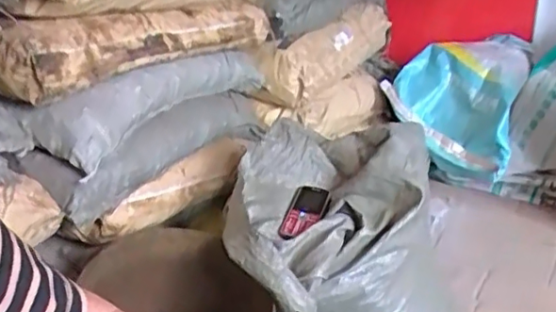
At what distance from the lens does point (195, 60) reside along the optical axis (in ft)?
3.392

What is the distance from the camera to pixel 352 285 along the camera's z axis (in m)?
0.851

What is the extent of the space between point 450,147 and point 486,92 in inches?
6.14

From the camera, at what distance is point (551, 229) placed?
132.1 cm

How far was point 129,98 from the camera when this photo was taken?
0.901 metres

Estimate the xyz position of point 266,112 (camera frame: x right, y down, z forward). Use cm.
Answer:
(-2.6, -9.6, 128.9)

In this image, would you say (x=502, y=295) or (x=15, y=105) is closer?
(x=15, y=105)

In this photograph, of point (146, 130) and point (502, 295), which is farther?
point (502, 295)

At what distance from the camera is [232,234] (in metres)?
0.803

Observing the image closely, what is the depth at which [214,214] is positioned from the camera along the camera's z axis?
1124 millimetres

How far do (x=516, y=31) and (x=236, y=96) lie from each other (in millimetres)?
738

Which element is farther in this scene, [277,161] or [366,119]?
[366,119]

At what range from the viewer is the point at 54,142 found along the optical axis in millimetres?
848

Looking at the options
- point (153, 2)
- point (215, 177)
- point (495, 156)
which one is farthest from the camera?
point (495, 156)

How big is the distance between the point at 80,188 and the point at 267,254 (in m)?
0.287

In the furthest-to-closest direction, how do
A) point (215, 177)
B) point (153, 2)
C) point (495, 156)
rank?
1. point (495, 156)
2. point (215, 177)
3. point (153, 2)

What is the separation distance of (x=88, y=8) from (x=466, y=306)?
89.2 cm

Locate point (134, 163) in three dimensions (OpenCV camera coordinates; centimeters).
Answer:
(-22.8, 1.2, 92.4)

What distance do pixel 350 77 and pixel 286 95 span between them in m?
0.222

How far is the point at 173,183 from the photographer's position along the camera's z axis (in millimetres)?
1024

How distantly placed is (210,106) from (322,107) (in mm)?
291

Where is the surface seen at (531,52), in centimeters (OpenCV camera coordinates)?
(67.5, -27.6, 154.5)

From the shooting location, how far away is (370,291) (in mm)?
862
